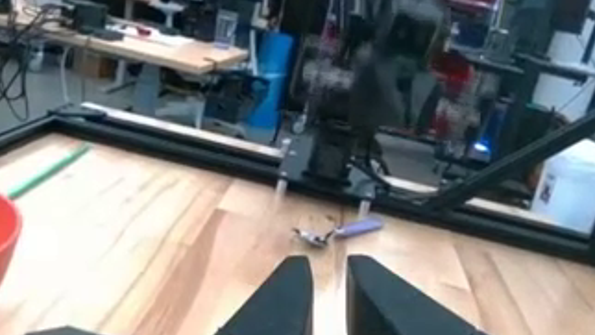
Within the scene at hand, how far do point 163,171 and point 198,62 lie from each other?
150.0 cm

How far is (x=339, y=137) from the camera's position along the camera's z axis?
0.759 metres

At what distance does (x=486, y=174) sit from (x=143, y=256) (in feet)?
1.488

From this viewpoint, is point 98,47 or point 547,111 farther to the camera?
point 547,111

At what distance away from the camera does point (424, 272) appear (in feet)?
2.048

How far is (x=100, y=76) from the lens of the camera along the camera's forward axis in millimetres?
3486

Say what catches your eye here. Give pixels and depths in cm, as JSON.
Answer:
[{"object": "utensil", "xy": [339, 232], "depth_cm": 66.7}]

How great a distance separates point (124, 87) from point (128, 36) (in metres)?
1.178

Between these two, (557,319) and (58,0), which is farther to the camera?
(58,0)

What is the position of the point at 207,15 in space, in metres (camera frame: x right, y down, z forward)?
(-0.473, -0.794, 3.150)

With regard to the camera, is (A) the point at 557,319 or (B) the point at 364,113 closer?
(B) the point at 364,113

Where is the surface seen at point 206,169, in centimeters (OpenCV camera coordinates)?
(-12.0, 0.3, 77.9)

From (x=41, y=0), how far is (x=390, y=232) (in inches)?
81.16

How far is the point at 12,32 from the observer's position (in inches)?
81.42

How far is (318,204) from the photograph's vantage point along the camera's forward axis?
752mm

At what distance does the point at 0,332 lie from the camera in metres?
0.377

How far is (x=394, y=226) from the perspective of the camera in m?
0.733

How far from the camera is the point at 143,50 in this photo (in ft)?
6.958
